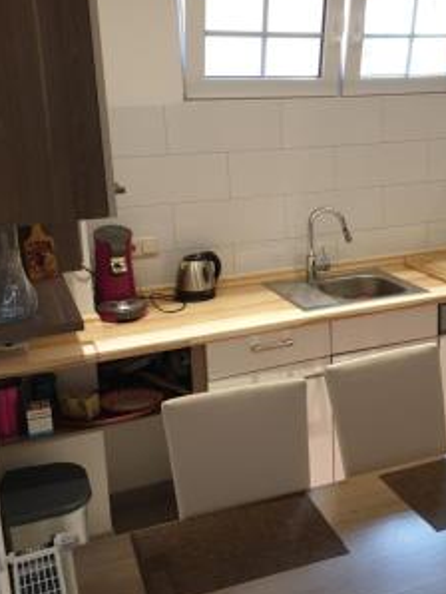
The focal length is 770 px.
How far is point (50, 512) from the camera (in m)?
2.584
